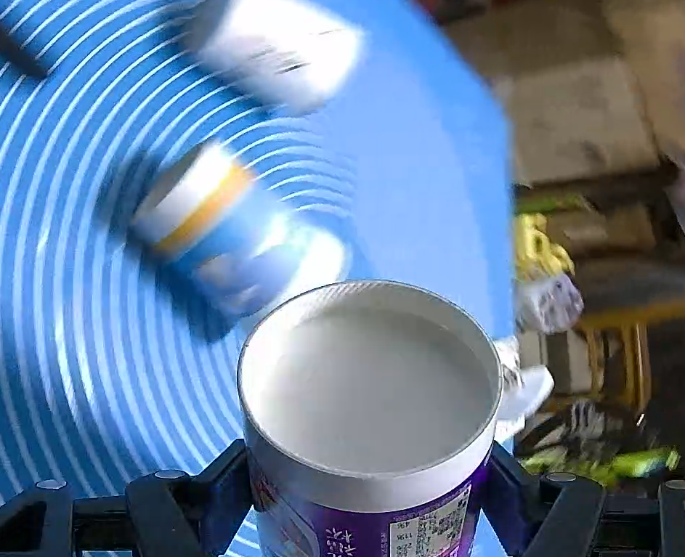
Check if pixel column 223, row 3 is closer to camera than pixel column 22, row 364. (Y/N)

N

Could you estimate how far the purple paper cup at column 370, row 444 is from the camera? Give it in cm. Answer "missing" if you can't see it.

I'd say 9.0 cm.

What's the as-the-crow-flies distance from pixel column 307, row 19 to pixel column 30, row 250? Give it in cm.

Around 17.2 cm, point to point.

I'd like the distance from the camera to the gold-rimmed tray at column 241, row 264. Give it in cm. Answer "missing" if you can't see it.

missing

